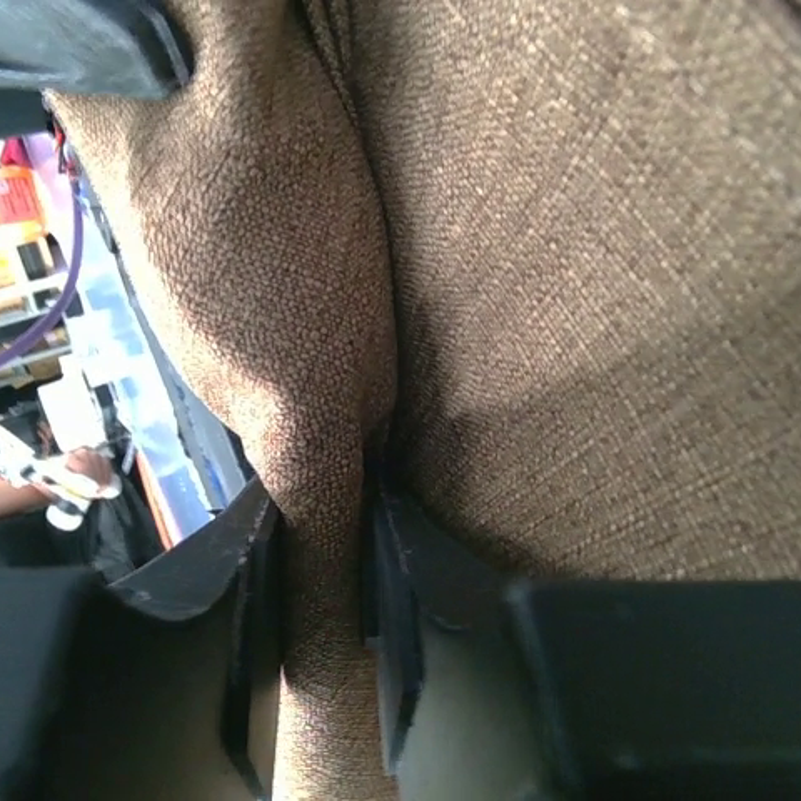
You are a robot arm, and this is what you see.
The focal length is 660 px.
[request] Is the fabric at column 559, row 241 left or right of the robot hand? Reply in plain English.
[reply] In the photo, the fabric at column 559, row 241 is found to the right of the gripper.
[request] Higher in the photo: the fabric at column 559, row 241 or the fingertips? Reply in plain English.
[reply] The fabric at column 559, row 241 is higher in the photo.
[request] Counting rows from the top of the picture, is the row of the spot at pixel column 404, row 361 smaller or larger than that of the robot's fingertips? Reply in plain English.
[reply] The row number is smaller for the spot at pixel column 404, row 361.
